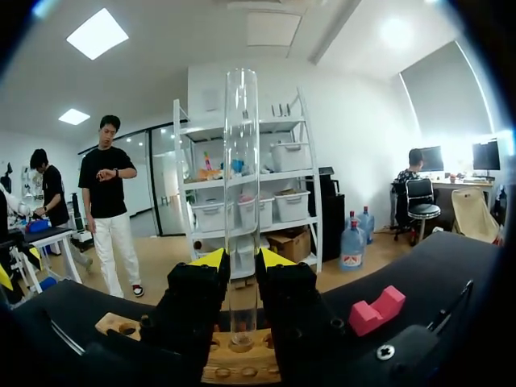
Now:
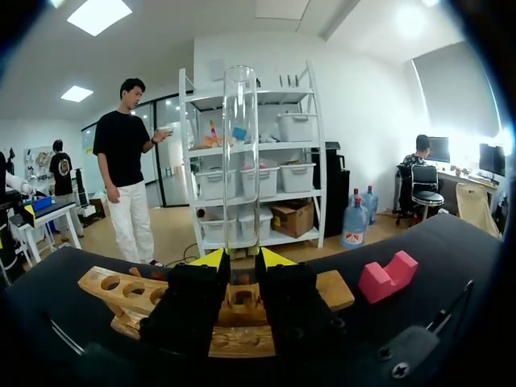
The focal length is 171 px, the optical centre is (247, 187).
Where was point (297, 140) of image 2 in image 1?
[291, 170]
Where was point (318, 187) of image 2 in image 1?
[314, 214]
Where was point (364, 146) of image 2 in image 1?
[357, 168]
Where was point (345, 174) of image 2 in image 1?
[340, 198]
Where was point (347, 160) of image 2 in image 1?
[341, 184]
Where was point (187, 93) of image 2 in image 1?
[181, 123]
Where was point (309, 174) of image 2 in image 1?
[303, 202]
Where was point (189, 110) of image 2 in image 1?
[184, 139]
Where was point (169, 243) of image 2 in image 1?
[167, 272]
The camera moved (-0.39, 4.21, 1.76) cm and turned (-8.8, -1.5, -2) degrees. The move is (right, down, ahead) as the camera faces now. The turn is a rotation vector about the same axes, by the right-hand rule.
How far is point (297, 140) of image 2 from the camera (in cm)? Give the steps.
In image 1: (291, 170)
Lens distortion: small
With the camera's turn undone = (291, 170) rotated by (8.8, 1.5, 2) degrees = (298, 144)
Disparity in y = 144 - 140 = 4 px, too small to triangulate
Depth ~ 131.0 cm
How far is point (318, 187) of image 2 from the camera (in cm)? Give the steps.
In image 1: (314, 214)
Lens distortion: too large to triangulate
Depth ~ 145.2 cm
